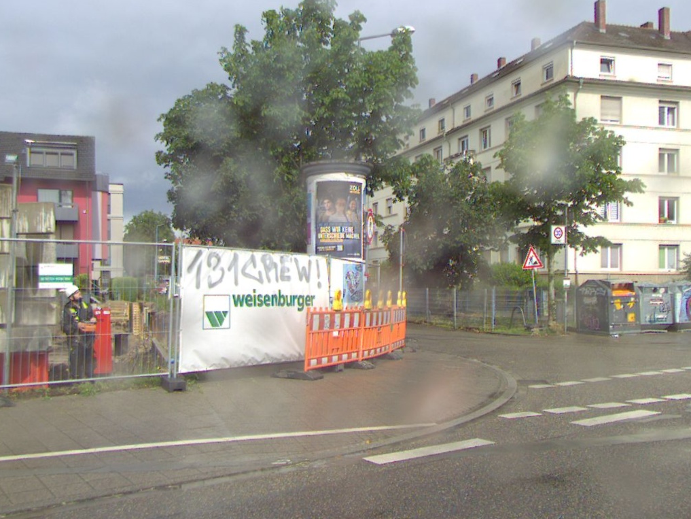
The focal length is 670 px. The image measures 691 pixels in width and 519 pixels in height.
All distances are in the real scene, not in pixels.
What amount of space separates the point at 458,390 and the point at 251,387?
298 cm

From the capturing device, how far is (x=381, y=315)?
558 inches

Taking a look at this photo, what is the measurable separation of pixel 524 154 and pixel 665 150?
99.8 feet

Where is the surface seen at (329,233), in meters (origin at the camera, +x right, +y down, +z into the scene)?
(-0.38, -0.55, 15.02)

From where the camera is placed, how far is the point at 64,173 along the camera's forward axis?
50.2 m

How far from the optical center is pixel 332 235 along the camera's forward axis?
15031 millimetres

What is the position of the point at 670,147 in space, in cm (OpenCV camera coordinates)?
(2121, -704, 4652)

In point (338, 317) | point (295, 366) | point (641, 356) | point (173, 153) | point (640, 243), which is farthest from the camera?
point (640, 243)

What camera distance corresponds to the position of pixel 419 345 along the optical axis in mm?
16896

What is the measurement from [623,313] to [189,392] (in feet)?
58.3

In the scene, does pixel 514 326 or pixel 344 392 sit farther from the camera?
pixel 514 326

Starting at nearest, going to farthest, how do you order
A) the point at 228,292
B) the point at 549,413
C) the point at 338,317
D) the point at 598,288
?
the point at 549,413
the point at 228,292
the point at 338,317
the point at 598,288

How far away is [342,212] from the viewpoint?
49.7 ft

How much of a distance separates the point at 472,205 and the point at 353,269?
17.4 metres

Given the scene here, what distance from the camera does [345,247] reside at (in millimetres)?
15125

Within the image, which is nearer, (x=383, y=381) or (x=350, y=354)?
(x=383, y=381)

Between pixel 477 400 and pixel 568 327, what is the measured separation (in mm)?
16114

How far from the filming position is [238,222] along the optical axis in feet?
88.9

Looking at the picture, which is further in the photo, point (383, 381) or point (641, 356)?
point (641, 356)

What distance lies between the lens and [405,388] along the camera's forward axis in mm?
9632

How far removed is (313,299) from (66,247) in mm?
43394

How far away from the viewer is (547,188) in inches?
947

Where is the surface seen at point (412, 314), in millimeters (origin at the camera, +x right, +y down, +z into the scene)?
(3024, 2452, 31439)
